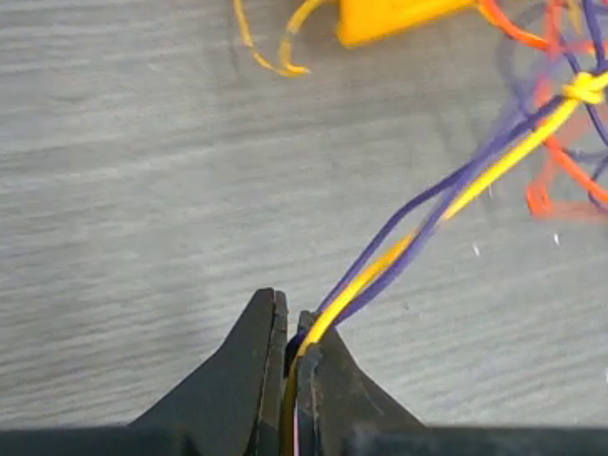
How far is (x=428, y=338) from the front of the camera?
25.2 cm

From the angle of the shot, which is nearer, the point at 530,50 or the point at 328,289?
the point at 328,289

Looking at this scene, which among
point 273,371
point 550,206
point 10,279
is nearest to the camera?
point 273,371

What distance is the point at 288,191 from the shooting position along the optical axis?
9.72 inches

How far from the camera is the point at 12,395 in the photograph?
0.700ft

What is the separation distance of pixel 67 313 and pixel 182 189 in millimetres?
53

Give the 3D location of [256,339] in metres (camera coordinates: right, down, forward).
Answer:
(-0.008, 0.018, 0.118)

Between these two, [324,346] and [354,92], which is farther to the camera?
[354,92]

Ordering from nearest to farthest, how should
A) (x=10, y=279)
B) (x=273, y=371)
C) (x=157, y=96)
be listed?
(x=273, y=371), (x=10, y=279), (x=157, y=96)

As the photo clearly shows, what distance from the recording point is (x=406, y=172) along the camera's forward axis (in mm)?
260

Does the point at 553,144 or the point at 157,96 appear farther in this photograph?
the point at 553,144

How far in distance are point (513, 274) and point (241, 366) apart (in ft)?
0.600

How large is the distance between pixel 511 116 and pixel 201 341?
0.145m

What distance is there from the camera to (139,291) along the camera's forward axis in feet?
0.748

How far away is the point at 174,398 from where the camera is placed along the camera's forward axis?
0.093m

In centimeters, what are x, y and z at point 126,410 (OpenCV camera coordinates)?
(-5.5, 5.6, 22.1)

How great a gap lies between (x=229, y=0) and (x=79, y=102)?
64 millimetres

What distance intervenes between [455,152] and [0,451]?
247mm

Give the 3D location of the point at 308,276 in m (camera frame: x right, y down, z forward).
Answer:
(0.001, 0.016, 0.244)

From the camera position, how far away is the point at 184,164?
238 mm

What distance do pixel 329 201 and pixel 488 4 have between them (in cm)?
9.1

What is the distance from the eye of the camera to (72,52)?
9.22 inches

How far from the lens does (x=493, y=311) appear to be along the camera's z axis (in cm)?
26.1
